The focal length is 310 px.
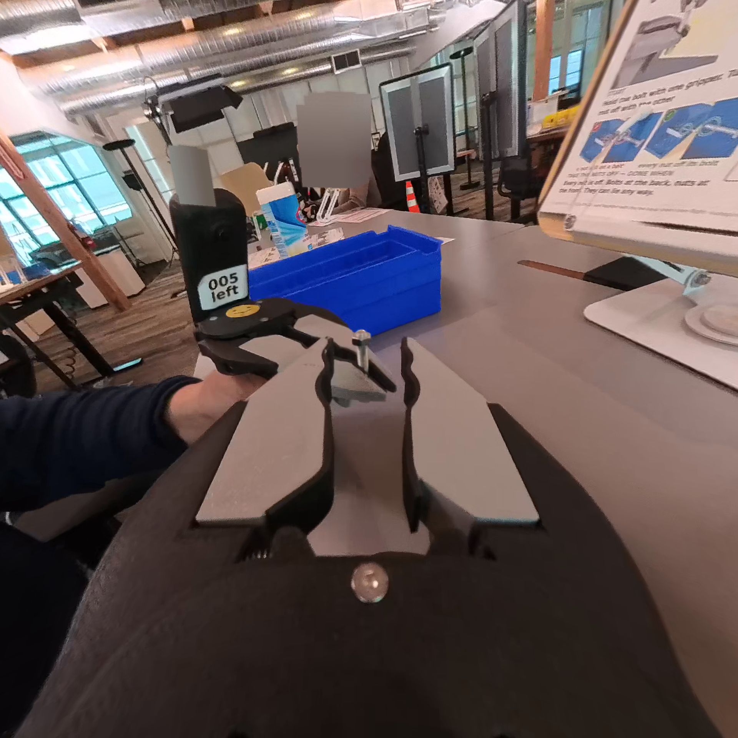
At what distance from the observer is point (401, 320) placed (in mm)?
455

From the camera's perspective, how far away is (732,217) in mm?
198

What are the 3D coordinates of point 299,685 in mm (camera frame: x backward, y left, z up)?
(-40, 9, -40)

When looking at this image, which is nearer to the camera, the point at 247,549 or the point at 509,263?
the point at 247,549

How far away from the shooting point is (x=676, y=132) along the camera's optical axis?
0.765ft

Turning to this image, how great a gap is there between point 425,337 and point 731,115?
29.8cm

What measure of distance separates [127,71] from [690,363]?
23.109 feet

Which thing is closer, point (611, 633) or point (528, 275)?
point (611, 633)

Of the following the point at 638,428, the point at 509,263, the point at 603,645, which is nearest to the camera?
the point at 603,645

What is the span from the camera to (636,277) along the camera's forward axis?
0.410 metres

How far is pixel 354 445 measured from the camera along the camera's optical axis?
294 millimetres

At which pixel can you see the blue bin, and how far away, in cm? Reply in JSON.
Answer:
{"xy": [359, 275], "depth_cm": 39.1}

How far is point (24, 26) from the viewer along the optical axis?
2.707m

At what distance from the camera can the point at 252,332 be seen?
8.50 inches

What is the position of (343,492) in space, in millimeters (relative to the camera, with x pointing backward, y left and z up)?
(-255, 21, -101)

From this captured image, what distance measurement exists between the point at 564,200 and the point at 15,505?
646 millimetres

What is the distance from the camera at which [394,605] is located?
0.047 m

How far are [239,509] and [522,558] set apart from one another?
0.183 feet
